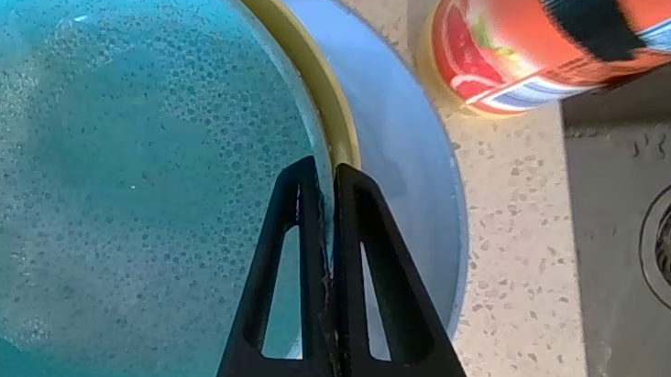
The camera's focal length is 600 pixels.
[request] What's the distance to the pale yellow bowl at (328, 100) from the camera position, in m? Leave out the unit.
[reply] 0.141
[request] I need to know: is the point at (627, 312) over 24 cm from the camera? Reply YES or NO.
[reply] YES
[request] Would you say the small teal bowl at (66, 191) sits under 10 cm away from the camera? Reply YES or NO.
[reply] NO
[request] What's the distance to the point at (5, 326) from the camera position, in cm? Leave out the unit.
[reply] 16.9
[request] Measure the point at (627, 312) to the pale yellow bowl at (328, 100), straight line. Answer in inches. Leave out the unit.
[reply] 18.5
